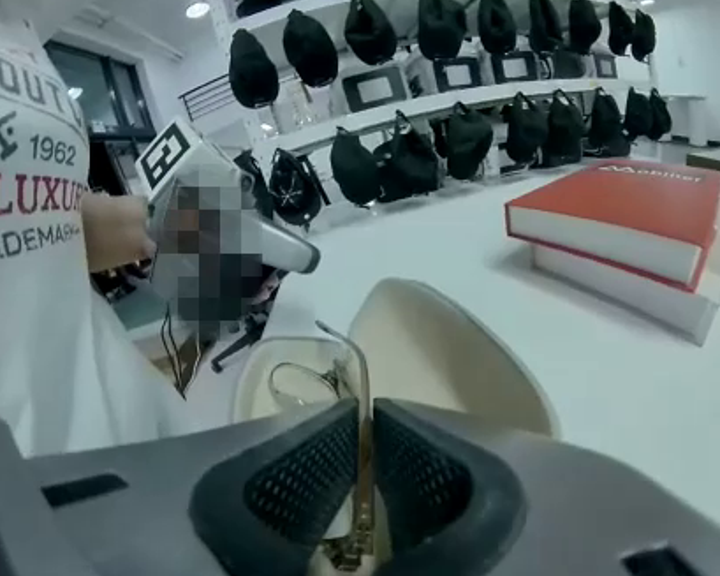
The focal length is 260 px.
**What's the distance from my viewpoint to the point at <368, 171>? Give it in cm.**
74.9 cm

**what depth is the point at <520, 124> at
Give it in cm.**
71.6 cm

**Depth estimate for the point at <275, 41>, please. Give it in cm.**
67.0 cm

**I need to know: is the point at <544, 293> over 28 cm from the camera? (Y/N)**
N

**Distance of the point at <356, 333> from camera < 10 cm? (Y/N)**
N

